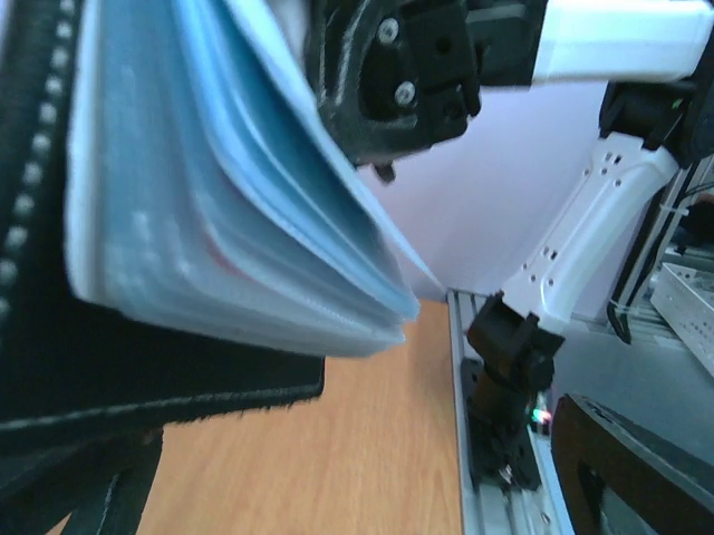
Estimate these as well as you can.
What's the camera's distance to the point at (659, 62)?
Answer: Looking through the camera, the point at (659, 62) is about 33 cm away.
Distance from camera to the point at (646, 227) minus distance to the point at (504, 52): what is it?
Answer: Subtracting the depth of the point at (504, 52) from that of the point at (646, 227) gives 44 cm.
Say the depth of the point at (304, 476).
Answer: The point at (304, 476) has a depth from the camera of 41 cm.
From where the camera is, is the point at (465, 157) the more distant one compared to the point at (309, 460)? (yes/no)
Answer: Yes
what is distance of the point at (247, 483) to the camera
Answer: The camera sees the point at (247, 483) at a depth of 40 cm.
